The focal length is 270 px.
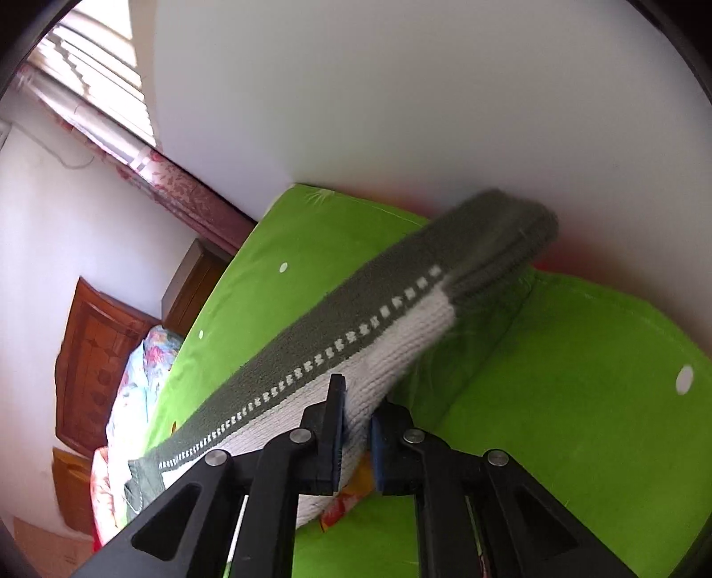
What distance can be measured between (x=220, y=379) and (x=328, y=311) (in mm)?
156

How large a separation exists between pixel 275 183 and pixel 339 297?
1.054 feet

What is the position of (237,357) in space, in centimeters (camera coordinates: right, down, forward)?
(-11.5, 4.7, 25.2)

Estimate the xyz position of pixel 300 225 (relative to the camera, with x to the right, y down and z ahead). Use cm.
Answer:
(-5.7, -9.2, 28.1)

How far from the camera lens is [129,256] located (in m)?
1.190

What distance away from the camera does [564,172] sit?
86mm

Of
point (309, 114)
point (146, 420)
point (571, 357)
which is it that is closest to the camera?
point (571, 357)

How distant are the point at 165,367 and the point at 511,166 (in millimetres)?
1408

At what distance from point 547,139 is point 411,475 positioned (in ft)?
0.453

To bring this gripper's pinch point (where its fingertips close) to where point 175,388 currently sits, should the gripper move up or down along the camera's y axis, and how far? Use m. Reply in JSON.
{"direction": "down", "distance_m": 0.075}

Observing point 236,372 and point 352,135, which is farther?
point 236,372

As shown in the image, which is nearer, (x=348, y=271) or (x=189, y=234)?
(x=348, y=271)

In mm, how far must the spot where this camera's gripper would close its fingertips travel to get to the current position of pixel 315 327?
75

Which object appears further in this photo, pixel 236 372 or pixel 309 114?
pixel 236 372

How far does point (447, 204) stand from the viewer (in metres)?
0.184

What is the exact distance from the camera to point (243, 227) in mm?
1171

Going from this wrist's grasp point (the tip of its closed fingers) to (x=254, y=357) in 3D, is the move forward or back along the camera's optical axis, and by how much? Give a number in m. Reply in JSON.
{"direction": "forward", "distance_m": 0.092}

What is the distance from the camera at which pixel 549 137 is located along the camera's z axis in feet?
0.250

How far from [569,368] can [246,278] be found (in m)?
0.315

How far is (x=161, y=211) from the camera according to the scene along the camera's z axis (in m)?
1.208

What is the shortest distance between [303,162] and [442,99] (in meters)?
0.210

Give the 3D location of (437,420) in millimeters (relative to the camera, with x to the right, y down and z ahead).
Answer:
(42, 55, 126)

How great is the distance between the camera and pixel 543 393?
0.333 feet

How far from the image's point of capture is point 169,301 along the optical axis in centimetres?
128.5

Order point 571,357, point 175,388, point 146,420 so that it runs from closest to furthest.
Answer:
point 571,357 → point 175,388 → point 146,420

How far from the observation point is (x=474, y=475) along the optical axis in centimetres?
6.3

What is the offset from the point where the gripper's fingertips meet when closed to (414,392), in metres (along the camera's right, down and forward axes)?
(0.031, 0.007, 0.008)
